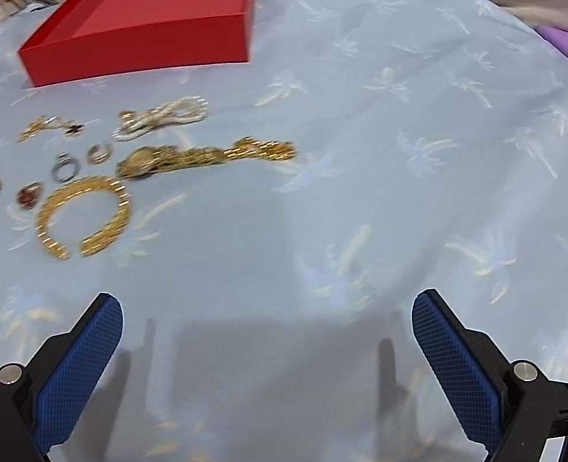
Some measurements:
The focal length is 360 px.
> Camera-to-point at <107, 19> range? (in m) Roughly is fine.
About 0.37 metres
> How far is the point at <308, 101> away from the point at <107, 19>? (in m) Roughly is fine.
About 0.33 metres
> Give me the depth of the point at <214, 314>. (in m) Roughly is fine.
About 0.15 metres
